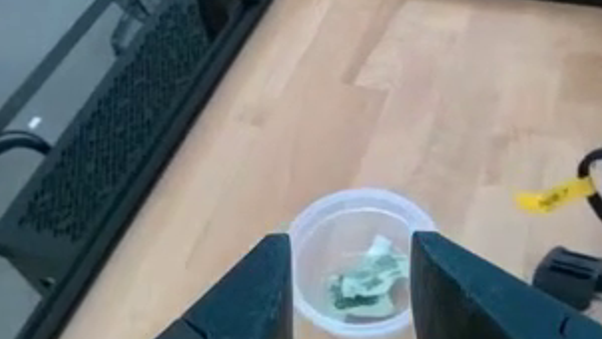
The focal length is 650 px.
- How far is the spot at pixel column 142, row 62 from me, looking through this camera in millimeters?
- 1048 millimeters
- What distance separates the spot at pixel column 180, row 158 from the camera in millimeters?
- 569 millimeters
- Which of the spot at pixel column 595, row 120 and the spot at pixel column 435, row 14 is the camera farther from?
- The spot at pixel column 435, row 14
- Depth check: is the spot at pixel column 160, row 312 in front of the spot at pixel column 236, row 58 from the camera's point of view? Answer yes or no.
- Yes
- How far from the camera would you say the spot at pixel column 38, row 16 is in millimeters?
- 2205 millimeters
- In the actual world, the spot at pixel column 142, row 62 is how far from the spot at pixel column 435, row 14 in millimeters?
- 566 millimeters
